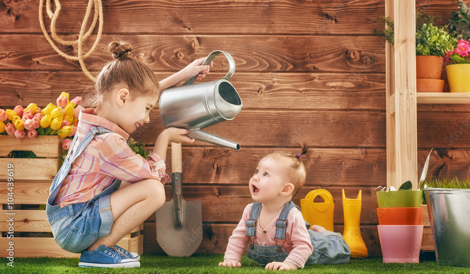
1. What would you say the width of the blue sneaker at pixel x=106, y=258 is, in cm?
Approximately 6.1 cm.
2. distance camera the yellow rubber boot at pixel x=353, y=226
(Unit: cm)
It's about 207.0 cm away.
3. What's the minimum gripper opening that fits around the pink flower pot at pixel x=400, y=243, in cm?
I'd say 13.2 cm.
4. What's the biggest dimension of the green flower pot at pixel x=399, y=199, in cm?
Probably 14.3 cm.
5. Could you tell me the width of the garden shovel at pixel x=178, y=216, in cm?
Somewhere near 17.0 cm.
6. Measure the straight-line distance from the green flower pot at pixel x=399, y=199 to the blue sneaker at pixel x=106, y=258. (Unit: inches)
Roughly 37.5 in.
